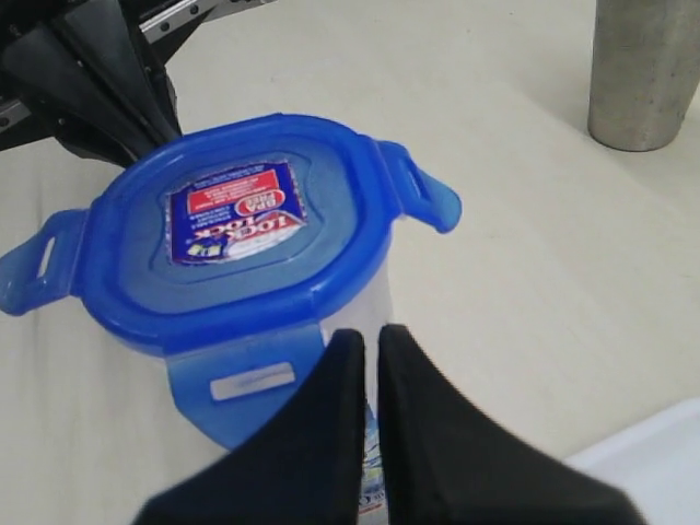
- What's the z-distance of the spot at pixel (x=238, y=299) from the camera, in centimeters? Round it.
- Roughly 12 centimeters.
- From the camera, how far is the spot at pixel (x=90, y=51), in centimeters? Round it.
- Its depth is about 19 centimeters.
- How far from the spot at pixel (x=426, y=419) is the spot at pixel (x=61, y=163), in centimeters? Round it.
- Around 52 centimeters.
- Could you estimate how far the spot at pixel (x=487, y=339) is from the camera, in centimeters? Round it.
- Estimated at 30 centimeters.
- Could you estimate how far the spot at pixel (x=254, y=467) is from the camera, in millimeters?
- It's 63 millimeters away.
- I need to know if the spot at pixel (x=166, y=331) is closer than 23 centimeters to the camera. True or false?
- true
